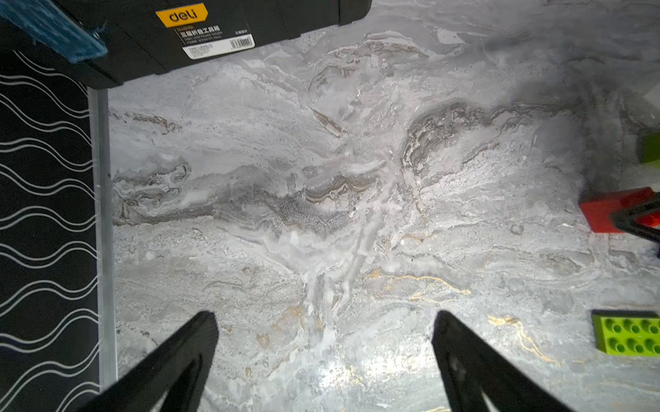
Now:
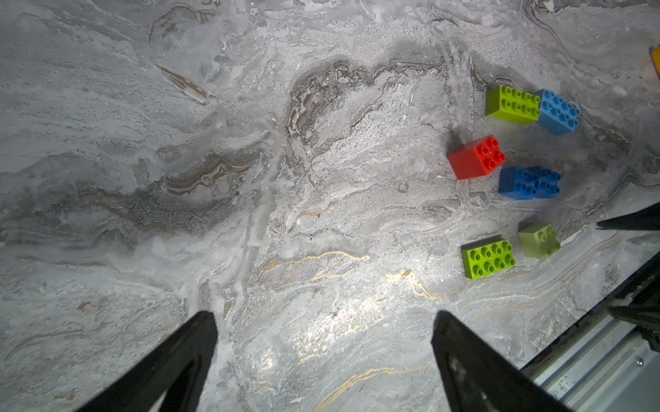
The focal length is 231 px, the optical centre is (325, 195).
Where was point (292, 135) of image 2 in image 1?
[405, 166]
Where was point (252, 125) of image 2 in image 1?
[372, 155]
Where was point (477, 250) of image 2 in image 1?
[618, 321]
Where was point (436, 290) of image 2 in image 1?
[551, 351]
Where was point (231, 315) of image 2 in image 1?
[337, 308]
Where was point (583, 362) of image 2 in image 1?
out of view
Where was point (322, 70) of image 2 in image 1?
[439, 111]
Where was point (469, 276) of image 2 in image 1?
[603, 349]
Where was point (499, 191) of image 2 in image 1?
[658, 255]
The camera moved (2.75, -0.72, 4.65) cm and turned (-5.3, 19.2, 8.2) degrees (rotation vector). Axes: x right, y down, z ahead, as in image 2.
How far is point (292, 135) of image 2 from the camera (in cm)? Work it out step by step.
Same point in image 1: (405, 166)
Lens distortion: small
Without the rotation = (405, 166) rotated by (5.3, -19.2, -8.2) degrees = (319, 141)
Parallax in x = 319 − 292 = 27 px
Pixels from centre = 319 − 325 = -6 px
Depth = (focal length × move right − pixels from centre × move ahead) / parallax = (231 × 2.75 − (-6) × 4.65) / 27 = (635.25 − (-27.9)) / 27 = 663.15 / 27 = 24.6 cm
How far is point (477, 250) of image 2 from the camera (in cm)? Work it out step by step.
Same point in image 1: (618, 321)
Lens distortion: small, but non-square pixels can throw off triangulation
Depth ≈ 27.3 cm
